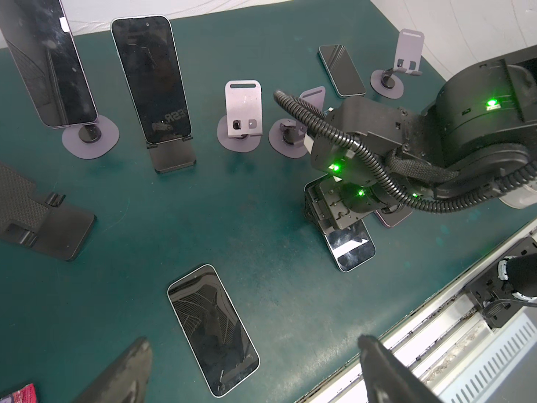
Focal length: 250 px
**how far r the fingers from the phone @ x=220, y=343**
I estimate 0.27 m.

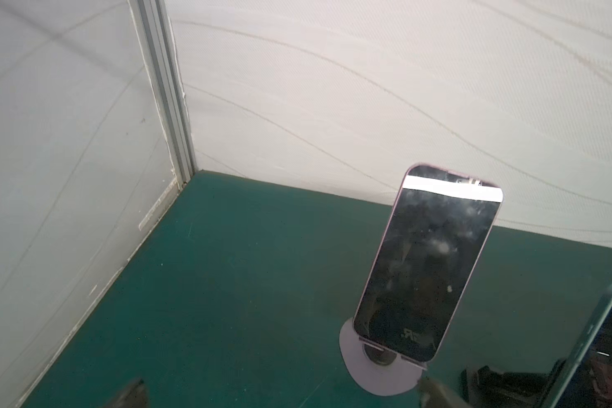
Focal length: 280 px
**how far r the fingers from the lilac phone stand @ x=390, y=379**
I estimate 0.23 m.

